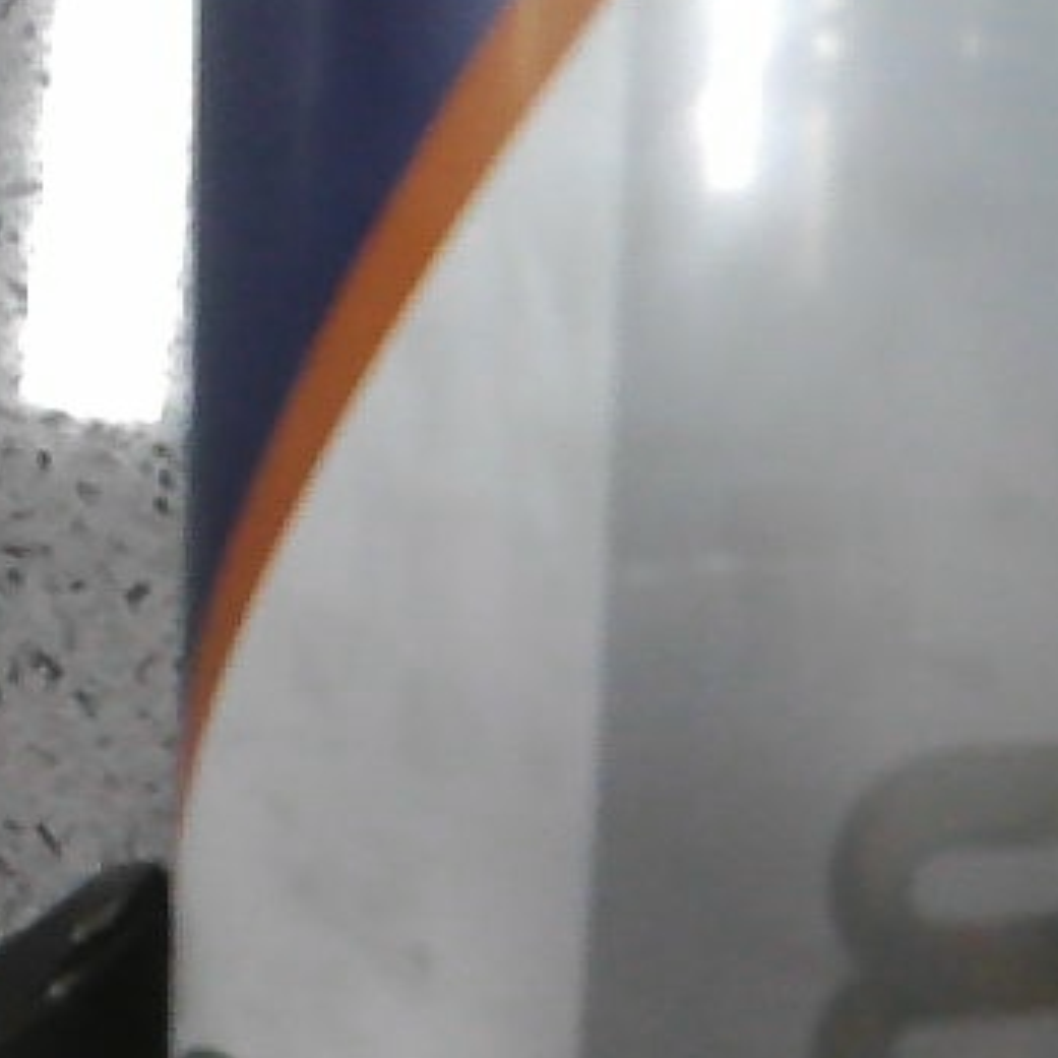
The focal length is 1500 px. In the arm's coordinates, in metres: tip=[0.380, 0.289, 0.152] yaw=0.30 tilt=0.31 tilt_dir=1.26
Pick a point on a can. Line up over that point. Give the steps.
Can: at (754, 282)
Going straight down, the gripper lands at: (717, 971)
Error right in the picture ≈ -0.005 m (measured parallel to the ground, though from here the point appears right of the landing spot)
Error up in the picture ≈ 0.050 m
Picture right, in the arm's axes = (cos(yaw), sin(yaw)) = (cos(0.30), sin(0.30)) = (0.955, 0.296)
Picture up, in the arm's axes = (-sin(yaw), cos(yaw)) = (-0.296, 0.955)
Move = error right × picture right + error up × picture up = -0.005 × (0.955, 0.296) + 0.050 × (-0.296, 0.955) = (-0.020, 0.046) m
Goal = tip + move = (0.380, 0.289) + (-0.020, 0.046) = (0.360, 0.335) m
Length of the move = √((-0.020)² + 0.046²) = 0.050 m
Lined up before the move (within 0.02 m)? 0.050 ≥ 0.02, so no
